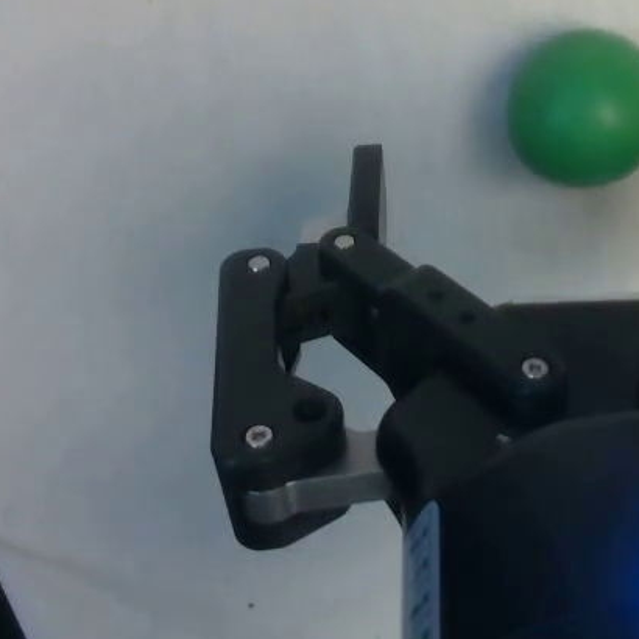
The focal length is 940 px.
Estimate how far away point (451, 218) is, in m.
0.32
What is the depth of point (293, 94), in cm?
29.4
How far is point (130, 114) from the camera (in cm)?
30.1
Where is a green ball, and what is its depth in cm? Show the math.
Location: (586, 106)
Edge pixels: (586, 30), (586, 184)
Size in pixels = 184 - 30 = 154 px
Real size ≈ 4.2 cm
Depth = focal length * real size / size in pixels = 940 * 4.2 / 154 = 25.6 cm
